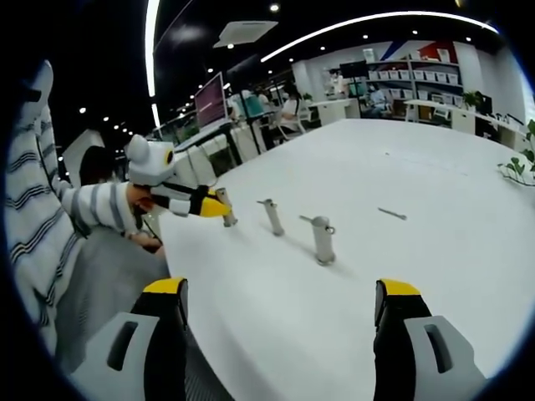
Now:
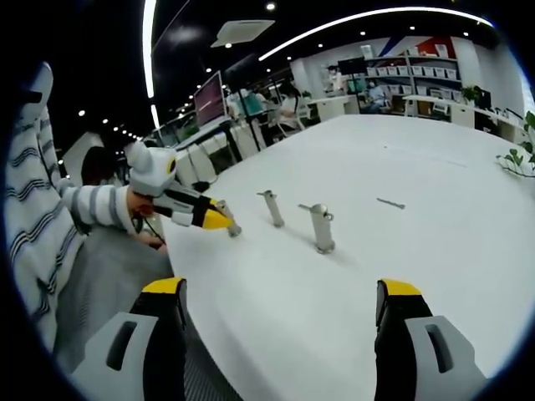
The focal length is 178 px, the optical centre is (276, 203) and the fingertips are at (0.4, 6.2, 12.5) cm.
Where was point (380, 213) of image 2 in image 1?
[380, 224]
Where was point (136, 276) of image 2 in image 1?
[133, 280]
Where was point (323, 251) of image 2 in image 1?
[323, 262]
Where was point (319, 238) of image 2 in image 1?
[320, 250]
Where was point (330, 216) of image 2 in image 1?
[332, 230]
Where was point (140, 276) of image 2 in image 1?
[137, 281]
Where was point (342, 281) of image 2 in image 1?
[342, 293]
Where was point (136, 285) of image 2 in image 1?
[134, 290]
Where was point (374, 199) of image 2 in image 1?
[375, 208]
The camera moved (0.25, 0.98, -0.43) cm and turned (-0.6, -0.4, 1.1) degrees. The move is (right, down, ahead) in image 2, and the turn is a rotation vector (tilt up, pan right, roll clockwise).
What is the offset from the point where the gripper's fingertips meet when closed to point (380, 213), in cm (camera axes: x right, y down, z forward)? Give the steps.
Match in image 1: (380, 224)
Lens distortion: too large to triangulate
Depth by eye: about 23.4 cm
Right of the camera: about 15.6 cm
Down from the camera: about 1.5 cm
Offset = (right, down, depth) - fingertips = (15.6, 1.5, 23.4) - (0.4, 6.2, 12.5) = (15.2, -4.7, 10.9) cm
If I closed now, would that point be between the fingertips? no
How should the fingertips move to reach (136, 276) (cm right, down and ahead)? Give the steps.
Match in image 1: (133, 280)
Lens distortion: too large to triangulate
Depth by eye: about 20.2 cm
Right of the camera: about -22.5 cm
Down from the camera: about 11.7 cm
Offset = (right, down, depth) - fingertips = (-22.5, 11.7, 20.2) - (0.4, 6.2, 12.5) = (-22.9, 5.5, 7.7) cm
If I closed now, would that point be between the fingertips? no
